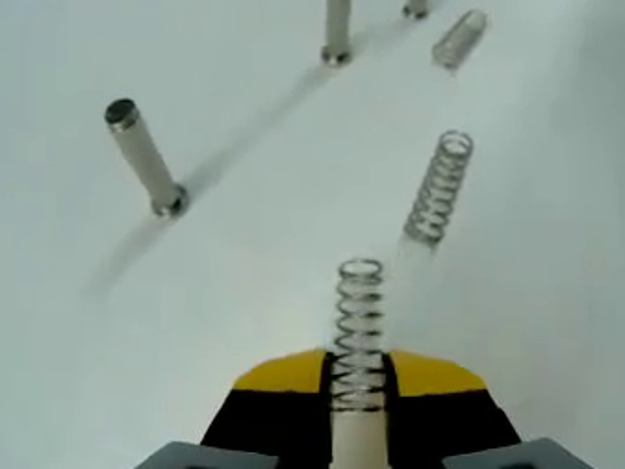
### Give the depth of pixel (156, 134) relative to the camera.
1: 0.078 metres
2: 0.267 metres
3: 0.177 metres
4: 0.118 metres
3

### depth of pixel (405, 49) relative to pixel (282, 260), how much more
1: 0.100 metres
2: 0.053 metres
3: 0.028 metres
2

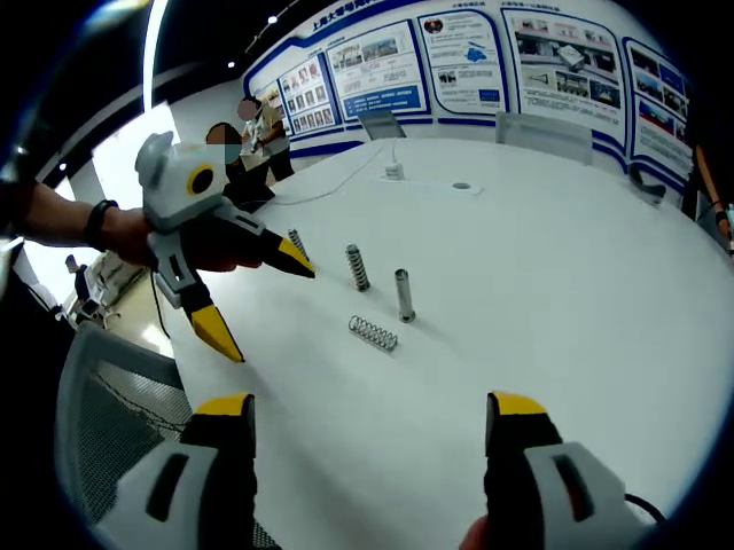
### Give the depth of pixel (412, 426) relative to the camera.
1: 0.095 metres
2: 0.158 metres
2

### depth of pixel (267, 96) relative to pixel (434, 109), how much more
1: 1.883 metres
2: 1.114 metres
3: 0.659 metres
2

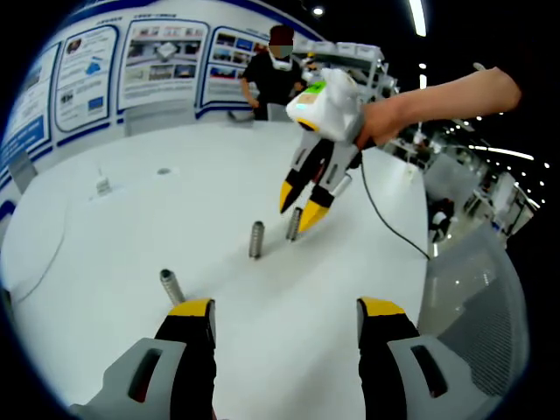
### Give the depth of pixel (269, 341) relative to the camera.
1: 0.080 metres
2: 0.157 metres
2

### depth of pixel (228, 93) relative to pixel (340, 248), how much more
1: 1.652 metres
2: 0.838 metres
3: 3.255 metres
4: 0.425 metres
1

